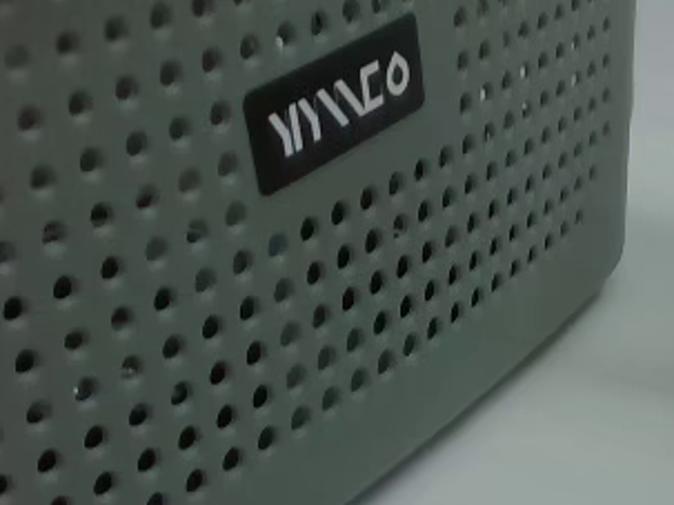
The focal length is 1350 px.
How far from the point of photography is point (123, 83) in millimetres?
244

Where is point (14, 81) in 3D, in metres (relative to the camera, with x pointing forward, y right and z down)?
(0.227, -0.052, -0.028)

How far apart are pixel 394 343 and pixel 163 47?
4.00 inches

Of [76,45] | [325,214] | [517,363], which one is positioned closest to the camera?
[76,45]

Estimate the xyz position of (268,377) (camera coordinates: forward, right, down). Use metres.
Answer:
(0.285, -0.015, 0.026)

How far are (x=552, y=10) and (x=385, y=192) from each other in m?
0.085

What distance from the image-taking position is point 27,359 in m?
0.240

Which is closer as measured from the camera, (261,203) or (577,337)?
(261,203)

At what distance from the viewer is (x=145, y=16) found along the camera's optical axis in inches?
9.65

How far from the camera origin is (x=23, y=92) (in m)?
0.229

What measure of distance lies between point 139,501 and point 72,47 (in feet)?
0.290

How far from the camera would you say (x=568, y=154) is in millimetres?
381

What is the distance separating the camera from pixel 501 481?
1.110 ft

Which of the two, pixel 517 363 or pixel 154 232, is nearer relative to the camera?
pixel 154 232

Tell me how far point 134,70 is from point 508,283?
14.7cm

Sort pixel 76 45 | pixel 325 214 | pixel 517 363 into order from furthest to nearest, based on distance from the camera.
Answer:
pixel 517 363, pixel 325 214, pixel 76 45

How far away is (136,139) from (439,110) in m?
0.093

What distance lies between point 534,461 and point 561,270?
6.8cm

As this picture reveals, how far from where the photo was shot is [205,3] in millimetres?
256

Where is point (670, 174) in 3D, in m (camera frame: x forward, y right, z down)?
(0.535, 0.133, -0.031)

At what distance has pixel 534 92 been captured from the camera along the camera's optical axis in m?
0.357

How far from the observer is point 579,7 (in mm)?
371
